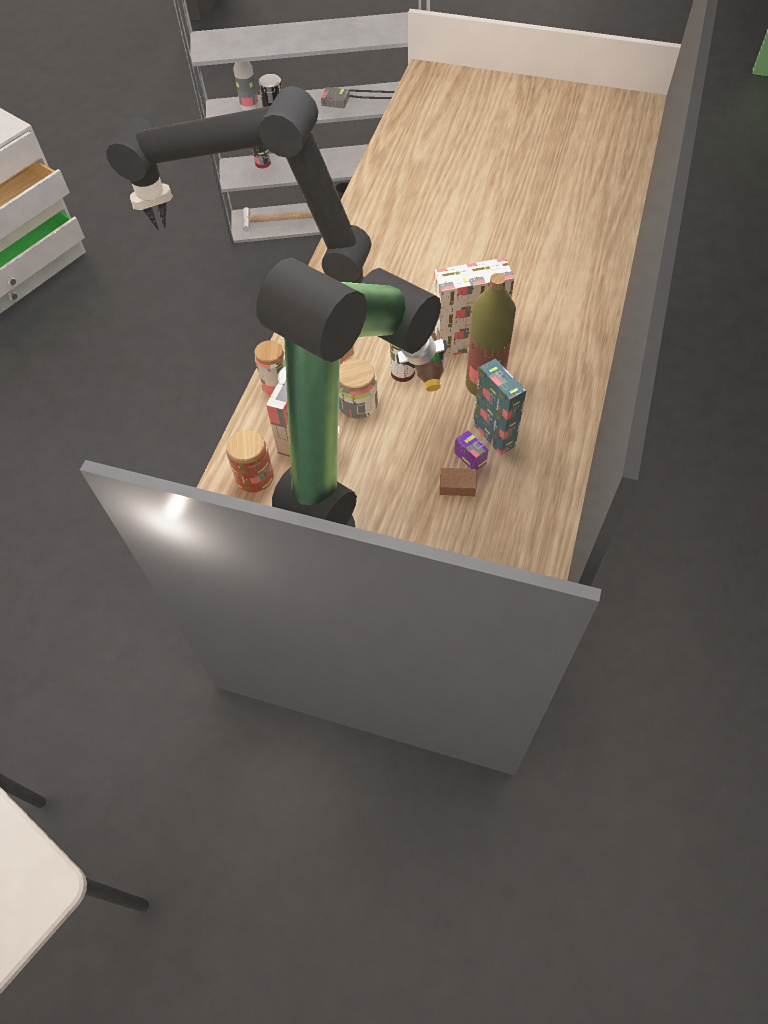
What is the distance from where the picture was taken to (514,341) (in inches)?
74.04

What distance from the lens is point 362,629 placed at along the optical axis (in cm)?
148.0

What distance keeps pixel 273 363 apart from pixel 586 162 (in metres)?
1.149

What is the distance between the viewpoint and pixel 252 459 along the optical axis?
1582 mm

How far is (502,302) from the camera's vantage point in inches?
62.04

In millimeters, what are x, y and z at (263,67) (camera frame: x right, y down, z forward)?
(-560, -2066, 3698)

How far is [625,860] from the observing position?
1.908 m

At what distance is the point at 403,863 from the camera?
1918 millimetres

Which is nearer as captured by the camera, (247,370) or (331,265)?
(331,265)

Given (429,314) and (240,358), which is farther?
(240,358)

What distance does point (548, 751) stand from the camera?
6.712 feet

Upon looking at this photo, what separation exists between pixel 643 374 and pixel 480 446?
0.572m

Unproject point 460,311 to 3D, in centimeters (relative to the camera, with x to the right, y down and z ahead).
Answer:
(16.8, -44.0, 174.6)

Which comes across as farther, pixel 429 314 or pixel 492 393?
pixel 492 393

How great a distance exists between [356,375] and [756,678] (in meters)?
1.358

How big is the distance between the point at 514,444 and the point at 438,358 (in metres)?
0.261

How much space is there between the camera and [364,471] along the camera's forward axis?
1700 millimetres

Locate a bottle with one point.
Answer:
(490, 329)
